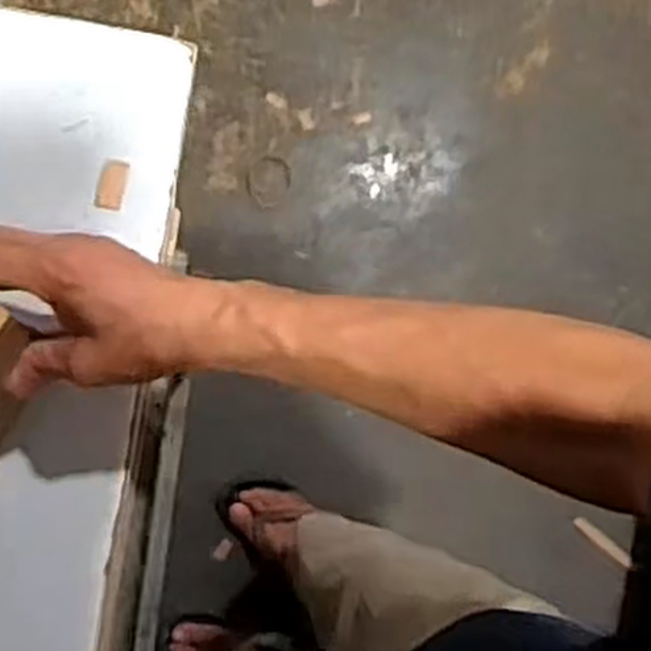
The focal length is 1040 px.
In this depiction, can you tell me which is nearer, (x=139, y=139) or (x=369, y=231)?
(x=139, y=139)

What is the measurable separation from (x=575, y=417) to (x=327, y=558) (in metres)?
0.55

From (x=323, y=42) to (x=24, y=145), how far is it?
1.06 metres

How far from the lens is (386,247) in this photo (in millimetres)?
1597

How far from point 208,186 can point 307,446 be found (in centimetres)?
39.6

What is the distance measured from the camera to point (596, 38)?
1675 millimetres

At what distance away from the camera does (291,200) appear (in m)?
1.56

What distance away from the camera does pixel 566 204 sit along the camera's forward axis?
1.60m

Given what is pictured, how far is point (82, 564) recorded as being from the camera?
616 millimetres

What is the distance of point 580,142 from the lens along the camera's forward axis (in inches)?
64.60

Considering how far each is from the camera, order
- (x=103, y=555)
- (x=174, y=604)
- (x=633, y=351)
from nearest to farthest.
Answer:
(x=633, y=351) → (x=103, y=555) → (x=174, y=604)

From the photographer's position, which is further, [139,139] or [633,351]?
[139,139]

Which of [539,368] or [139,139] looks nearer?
[539,368]

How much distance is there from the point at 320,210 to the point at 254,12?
0.33 m

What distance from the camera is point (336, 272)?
158.4cm

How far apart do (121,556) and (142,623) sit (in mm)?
779

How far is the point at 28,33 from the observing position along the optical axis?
0.67m

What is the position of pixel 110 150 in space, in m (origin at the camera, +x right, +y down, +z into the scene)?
(-0.133, -0.108, 0.656)

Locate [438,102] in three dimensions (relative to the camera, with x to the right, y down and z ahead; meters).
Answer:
(0.178, -0.352, 1.650)

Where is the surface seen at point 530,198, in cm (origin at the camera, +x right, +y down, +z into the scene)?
(31.9, -19.8, 161.4)

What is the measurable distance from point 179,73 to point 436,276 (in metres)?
0.97

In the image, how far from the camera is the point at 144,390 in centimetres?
65.2

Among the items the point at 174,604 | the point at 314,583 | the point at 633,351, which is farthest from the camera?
the point at 174,604
